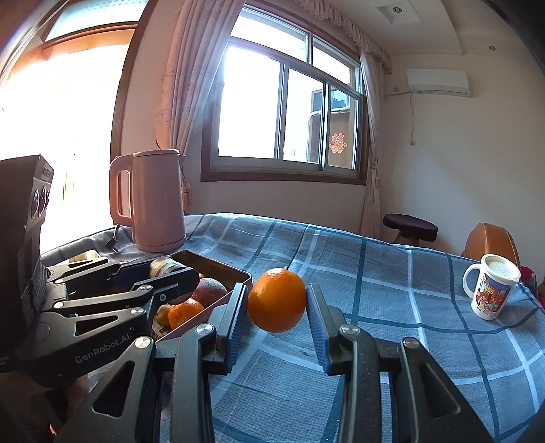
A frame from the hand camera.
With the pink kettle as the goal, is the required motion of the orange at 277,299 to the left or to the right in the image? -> left
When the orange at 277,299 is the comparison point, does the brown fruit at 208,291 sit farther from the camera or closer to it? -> farther
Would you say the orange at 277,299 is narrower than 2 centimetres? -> No
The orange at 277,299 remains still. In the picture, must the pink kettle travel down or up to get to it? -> down
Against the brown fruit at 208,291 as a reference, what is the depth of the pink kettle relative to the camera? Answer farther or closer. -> farther
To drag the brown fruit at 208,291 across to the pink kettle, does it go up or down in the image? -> up
